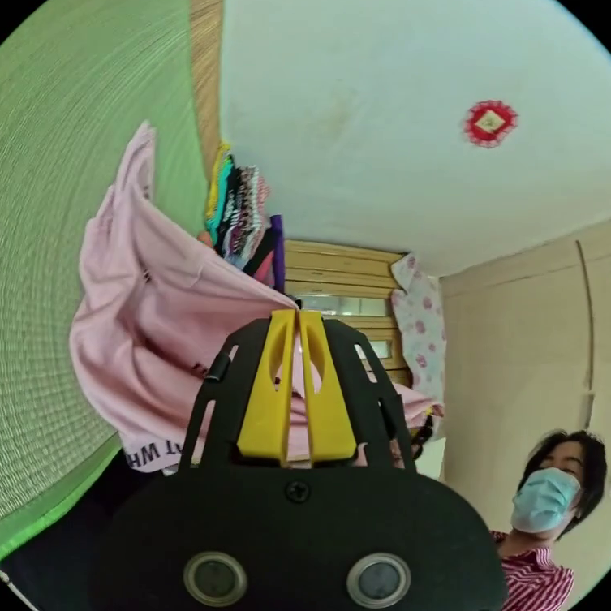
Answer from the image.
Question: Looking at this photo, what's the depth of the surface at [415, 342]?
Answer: Its depth is about 1.67m.

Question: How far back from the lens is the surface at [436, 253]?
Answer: Roughly 1.76m from the viewpoint.

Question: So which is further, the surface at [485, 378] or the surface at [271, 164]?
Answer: I think the surface at [485, 378].

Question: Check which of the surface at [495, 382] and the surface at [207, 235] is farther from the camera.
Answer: It's the surface at [495, 382].

